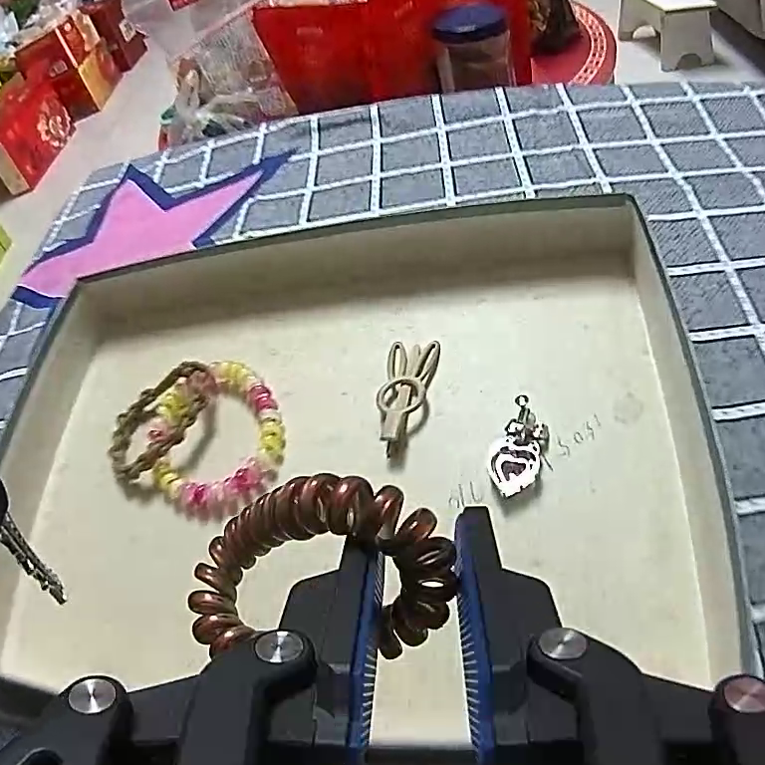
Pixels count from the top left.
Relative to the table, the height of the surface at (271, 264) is 0.023 m.
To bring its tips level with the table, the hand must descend 0.077 m.
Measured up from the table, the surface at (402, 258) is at 0.017 m.
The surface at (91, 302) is 0.023 m above the table.
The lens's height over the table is 0.200 m.
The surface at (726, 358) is 0.000 m above the table.
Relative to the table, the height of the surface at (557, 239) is 0.018 m.
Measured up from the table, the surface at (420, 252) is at 0.019 m.
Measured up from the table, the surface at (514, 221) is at 0.027 m.
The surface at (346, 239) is 0.029 m above the table.
